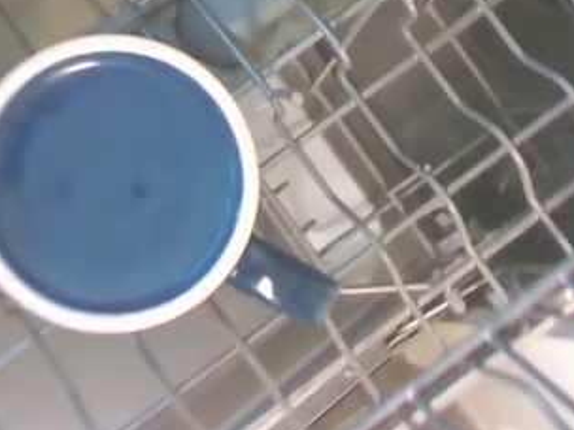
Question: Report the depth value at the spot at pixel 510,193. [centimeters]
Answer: About 85.1 centimeters from the camera.

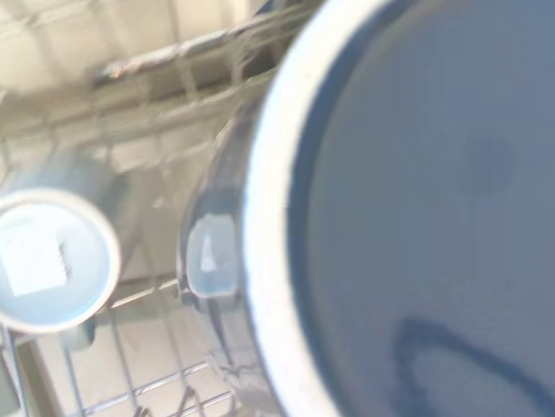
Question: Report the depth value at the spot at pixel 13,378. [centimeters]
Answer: About 67.7 centimeters from the camera.

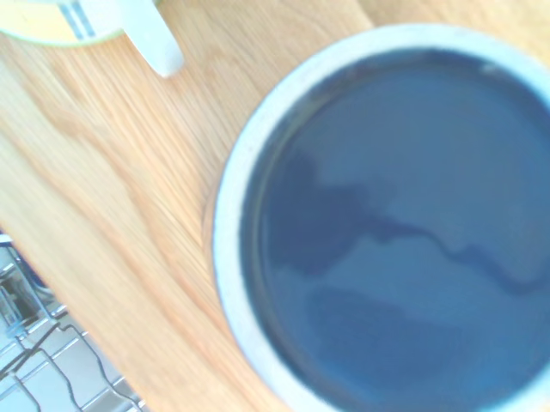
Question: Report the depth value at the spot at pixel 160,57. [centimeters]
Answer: About 16.5 centimeters from the camera.

